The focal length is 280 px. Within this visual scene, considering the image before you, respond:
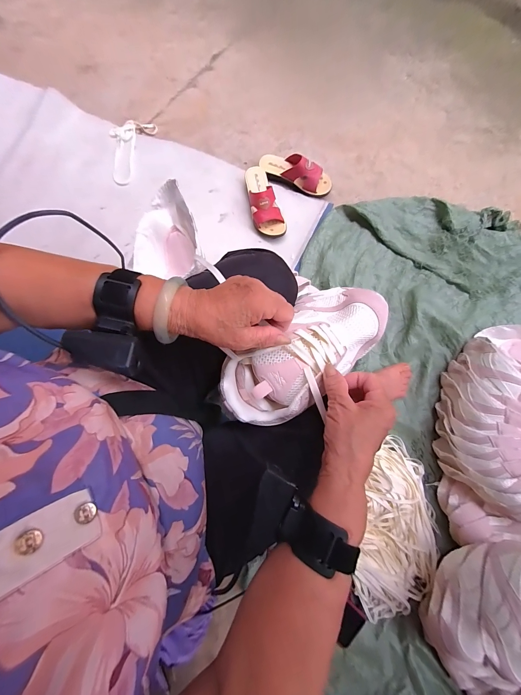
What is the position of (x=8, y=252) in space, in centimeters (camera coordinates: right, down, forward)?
(-22.3, -8.4, 24.8)

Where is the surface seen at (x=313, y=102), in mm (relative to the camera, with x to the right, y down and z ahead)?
(173, -796, 912)

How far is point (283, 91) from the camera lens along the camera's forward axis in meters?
0.930

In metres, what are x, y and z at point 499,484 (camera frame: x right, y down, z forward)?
(0.464, 0.266, 0.544)

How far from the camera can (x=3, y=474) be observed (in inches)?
6.58

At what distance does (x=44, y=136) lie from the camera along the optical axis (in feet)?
3.200

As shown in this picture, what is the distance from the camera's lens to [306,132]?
0.902m

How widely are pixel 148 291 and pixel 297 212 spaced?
0.742 meters

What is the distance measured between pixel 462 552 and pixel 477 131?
1.187 meters

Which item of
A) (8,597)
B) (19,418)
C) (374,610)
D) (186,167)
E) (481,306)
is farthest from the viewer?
(186,167)

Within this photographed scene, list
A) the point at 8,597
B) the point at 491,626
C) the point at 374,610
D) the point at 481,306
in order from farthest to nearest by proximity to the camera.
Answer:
the point at 481,306
the point at 374,610
the point at 491,626
the point at 8,597

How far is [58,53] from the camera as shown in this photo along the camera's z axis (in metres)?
1.002

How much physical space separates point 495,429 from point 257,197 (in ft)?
2.611

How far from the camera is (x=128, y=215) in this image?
879 millimetres

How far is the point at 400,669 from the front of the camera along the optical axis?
64.3 centimetres

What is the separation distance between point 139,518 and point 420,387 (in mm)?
724

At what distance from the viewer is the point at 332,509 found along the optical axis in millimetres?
232

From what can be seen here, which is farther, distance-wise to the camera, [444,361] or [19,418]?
[444,361]

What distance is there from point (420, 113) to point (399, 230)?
45.3cm

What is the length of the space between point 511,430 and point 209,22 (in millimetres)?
1594

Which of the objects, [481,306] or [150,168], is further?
[150,168]

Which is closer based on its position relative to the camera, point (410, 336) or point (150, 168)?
point (410, 336)

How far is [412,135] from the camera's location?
2.936ft
